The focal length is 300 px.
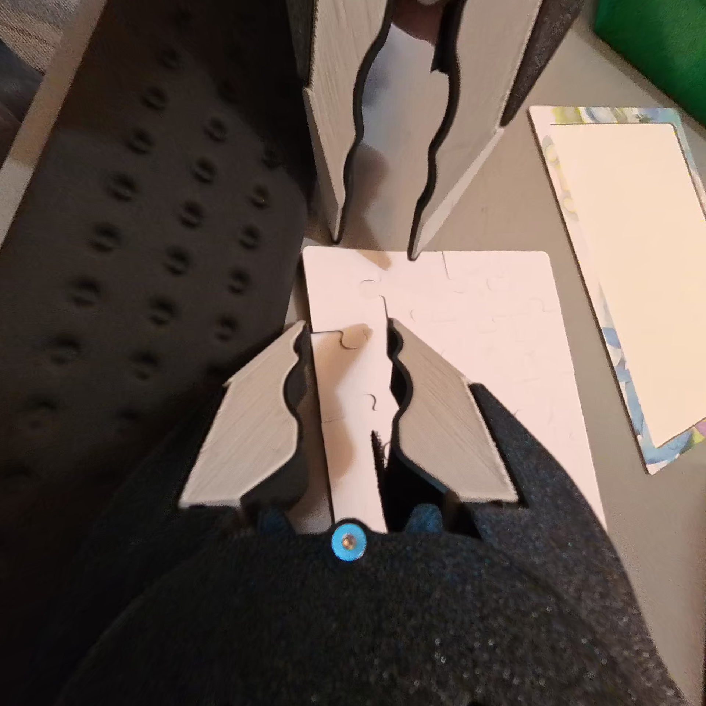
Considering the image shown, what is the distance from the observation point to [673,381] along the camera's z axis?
9.82 inches

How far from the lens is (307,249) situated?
0.159m

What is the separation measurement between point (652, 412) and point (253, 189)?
32.6cm

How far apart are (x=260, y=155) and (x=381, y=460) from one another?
16.4 cm

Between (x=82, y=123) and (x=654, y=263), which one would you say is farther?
(x=654, y=263)

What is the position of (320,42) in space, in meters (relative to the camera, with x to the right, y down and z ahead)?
(-0.012, -0.111, 0.105)

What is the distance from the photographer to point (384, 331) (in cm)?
17.2

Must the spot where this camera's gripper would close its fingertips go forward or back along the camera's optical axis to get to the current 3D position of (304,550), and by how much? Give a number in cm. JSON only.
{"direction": "back", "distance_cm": 10.2}

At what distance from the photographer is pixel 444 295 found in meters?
0.188

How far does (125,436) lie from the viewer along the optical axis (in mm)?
107

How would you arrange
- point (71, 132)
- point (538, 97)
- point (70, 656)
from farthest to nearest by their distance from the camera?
point (538, 97) → point (71, 132) → point (70, 656)

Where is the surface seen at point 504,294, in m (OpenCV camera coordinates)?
(0.104, -0.040, 0.204)

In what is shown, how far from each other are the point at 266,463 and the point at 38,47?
1.324 meters

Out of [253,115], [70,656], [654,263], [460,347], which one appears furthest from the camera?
[654,263]

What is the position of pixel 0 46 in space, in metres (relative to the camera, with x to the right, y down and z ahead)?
(-0.186, -0.162, 0.156)

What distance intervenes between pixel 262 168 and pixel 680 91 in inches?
17.31

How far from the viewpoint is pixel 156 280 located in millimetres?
117

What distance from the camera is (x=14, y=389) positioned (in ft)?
0.316

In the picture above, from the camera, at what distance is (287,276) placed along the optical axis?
147 mm

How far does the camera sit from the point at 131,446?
0.354ft

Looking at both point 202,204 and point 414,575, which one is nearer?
point 414,575

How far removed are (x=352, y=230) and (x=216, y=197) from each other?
0.243ft

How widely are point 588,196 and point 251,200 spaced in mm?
271

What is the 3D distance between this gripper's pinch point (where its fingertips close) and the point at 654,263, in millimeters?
297

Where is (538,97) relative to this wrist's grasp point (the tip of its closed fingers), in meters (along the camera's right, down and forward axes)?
(0.152, -0.193, 0.089)

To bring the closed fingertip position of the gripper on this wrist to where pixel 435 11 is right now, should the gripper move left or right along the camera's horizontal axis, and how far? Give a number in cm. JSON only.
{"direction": "right", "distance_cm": 3.6}

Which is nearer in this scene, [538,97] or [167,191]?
[167,191]
